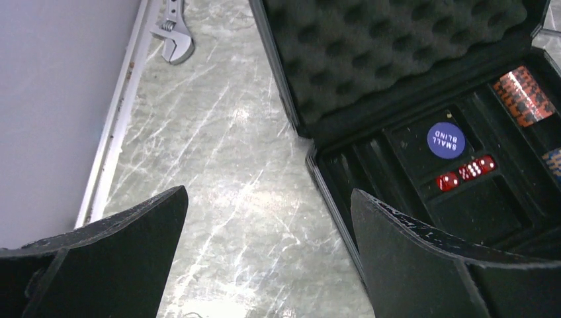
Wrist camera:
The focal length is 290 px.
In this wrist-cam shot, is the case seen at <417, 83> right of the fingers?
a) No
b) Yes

b

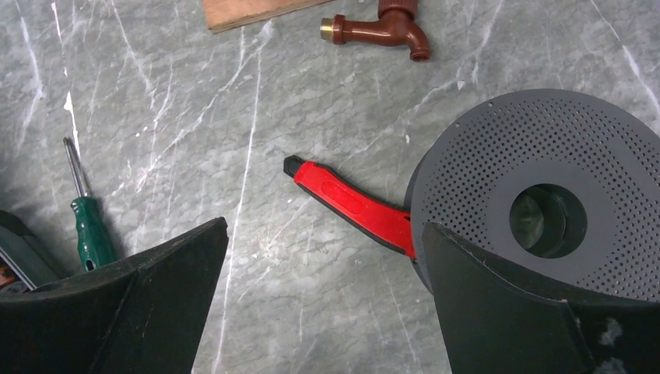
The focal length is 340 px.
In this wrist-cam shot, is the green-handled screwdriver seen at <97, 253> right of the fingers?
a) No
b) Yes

a

